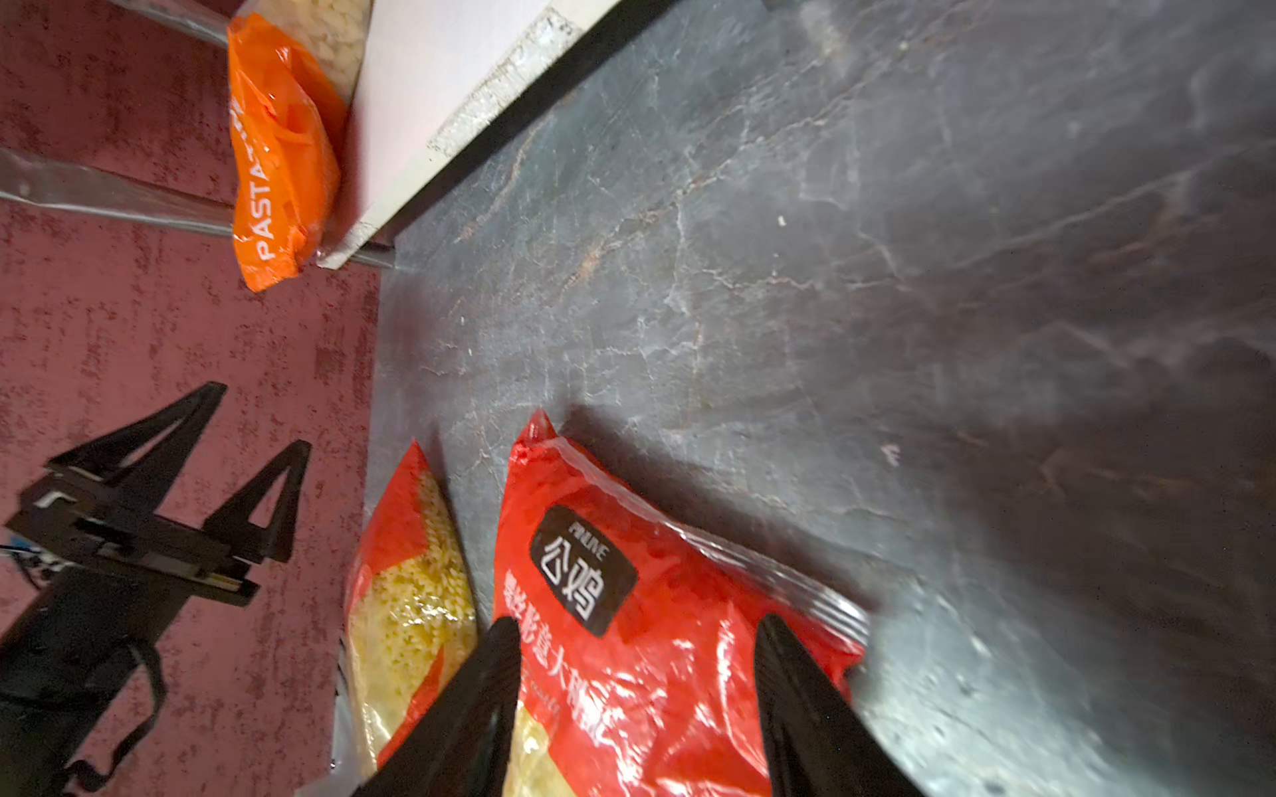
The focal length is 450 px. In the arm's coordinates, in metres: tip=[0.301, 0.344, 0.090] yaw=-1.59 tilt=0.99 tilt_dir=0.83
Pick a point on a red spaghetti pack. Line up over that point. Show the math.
Red spaghetti pack: at (635, 599)
Spot straight below the gripper: (774, 584)
Offset right in the picture ≈ -0.037 m
Offset up in the picture ≈ -0.008 m
Picture right, in the arm's axes = (cos(yaw), sin(yaw)) = (cos(-1.59), sin(-1.59)) = (-0.019, -1.000)
Picture up, in the arm's axes = (-sin(yaw), cos(yaw)) = (1.000, -0.019)
Move = offset right * picture right + offset up * picture up = -0.037 * (-0.019, -1.000) + (-0.008) * (1.000, -0.019) = (-0.007, 0.037) m
Goal = tip + move = (0.301, 0.344) + (-0.007, 0.037) = (0.294, 0.381) m
Length of the move = sqrt((-0.007)^2 + 0.037^2) = 0.038 m
Already lined up (within 0.02 m)? 0.038 >= 0.02, so no
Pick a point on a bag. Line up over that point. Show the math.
Bag: at (409, 604)
Spot straight below the gripper: (774, 584)
Offset right in the picture ≈ -0.257 m
Offset up in the picture ≈ -0.061 m
Picture right, in the arm's axes = (cos(yaw), sin(yaw)) = (cos(-1.59), sin(-1.59)) = (-0.019, -1.000)
Picture up, in the arm's axes = (-sin(yaw), cos(yaw)) = (1.000, -0.019)
Move = offset right * picture right + offset up * picture up = -0.257 * (-0.019, -1.000) + (-0.061) * (1.000, -0.019) = (-0.056, 0.258) m
Goal = tip + move = (0.301, 0.344) + (-0.056, 0.258) = (0.245, 0.602) m
Length of the move = sqrt((-0.056)^2 + 0.258^2) = 0.264 m
Already lined up (within 0.02 m)? 0.264 >= 0.02, so no
